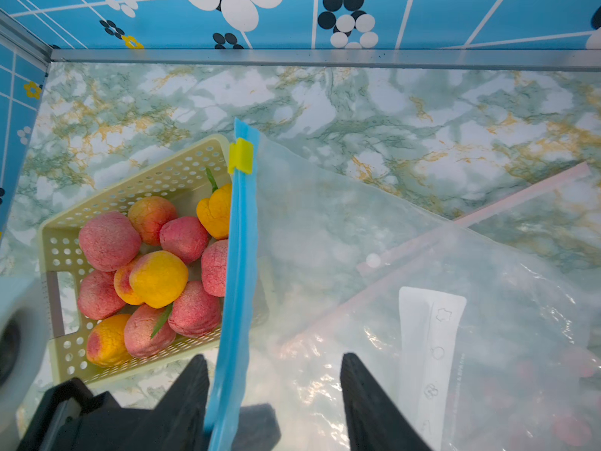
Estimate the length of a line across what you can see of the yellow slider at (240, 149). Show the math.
Real span: about 1.4 cm
Edge pixels: (240, 171), (241, 138)
Apparent span = sqrt((241 - 240)^2 + (171 - 138)^2) = 33 px
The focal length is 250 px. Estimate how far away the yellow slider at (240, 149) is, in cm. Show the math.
Depth = focal length * real span / apparent span = 250 * 1.4 / 33 = 10.6 cm
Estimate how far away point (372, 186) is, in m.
0.329
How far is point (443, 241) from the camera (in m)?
0.301
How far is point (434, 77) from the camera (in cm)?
33.1
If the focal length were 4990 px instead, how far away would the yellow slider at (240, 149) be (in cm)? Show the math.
Depth = focal length * real span / apparent span = 4990 * 1.4 / 33 = 211.7 cm
